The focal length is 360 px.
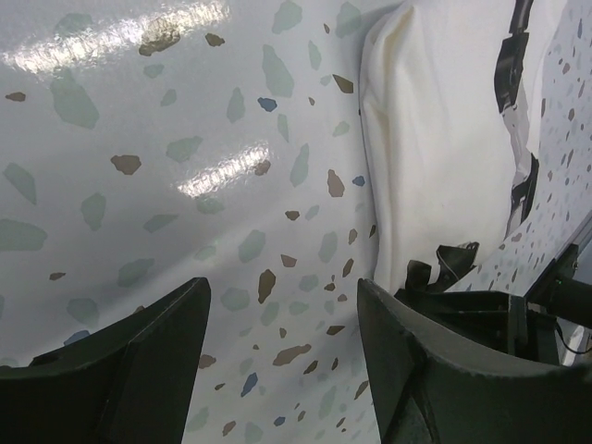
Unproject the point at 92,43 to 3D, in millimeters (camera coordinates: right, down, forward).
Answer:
(-76, -66, 130)

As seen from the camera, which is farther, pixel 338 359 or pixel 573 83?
pixel 573 83

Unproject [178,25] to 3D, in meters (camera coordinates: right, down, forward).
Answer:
(-0.051, -0.081, 0.146)

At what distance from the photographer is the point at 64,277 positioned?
0.143m

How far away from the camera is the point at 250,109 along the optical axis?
175 millimetres

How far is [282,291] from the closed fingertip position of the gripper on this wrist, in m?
0.073

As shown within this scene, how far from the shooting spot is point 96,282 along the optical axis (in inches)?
5.96

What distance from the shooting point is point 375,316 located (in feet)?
0.375

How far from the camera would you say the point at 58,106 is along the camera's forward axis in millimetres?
128

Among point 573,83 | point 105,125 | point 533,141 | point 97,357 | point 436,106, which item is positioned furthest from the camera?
point 573,83

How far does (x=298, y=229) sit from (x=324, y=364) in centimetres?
11.3

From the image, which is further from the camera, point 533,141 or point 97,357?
point 533,141

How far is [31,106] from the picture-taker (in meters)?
0.124

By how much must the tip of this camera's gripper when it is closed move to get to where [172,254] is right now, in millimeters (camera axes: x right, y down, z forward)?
(-53, -10, 21)

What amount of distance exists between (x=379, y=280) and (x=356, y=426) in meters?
0.145

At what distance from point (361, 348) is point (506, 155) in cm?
20.1

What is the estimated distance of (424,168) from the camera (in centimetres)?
23.0

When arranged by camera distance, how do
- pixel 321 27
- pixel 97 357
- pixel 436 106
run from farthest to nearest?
pixel 436 106 → pixel 321 27 → pixel 97 357

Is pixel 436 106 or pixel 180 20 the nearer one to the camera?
pixel 180 20

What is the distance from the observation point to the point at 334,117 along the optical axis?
20.9 cm

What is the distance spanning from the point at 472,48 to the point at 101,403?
0.263 metres

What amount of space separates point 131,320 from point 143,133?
0.085 m

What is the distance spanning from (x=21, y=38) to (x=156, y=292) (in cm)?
10.9

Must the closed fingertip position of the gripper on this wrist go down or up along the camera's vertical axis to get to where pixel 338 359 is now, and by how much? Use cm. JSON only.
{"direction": "down", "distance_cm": 7.8}

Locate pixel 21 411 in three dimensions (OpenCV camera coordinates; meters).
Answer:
(-0.039, 0.026, 0.050)

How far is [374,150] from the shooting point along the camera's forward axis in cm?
22.4

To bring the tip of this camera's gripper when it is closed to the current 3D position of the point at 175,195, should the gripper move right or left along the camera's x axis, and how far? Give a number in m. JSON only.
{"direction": "left", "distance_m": 0.049}
